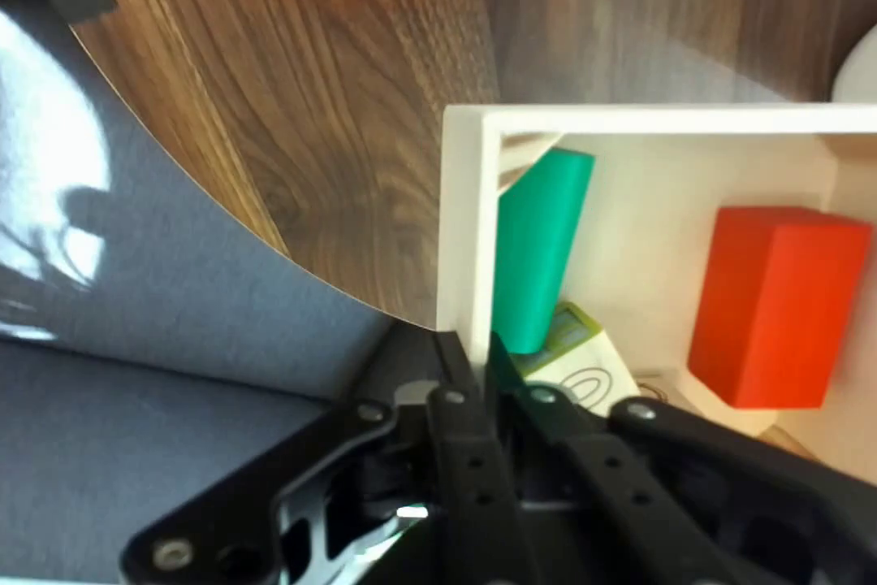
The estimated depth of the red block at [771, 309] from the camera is 0.190 m.
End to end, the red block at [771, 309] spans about 0.069 m.
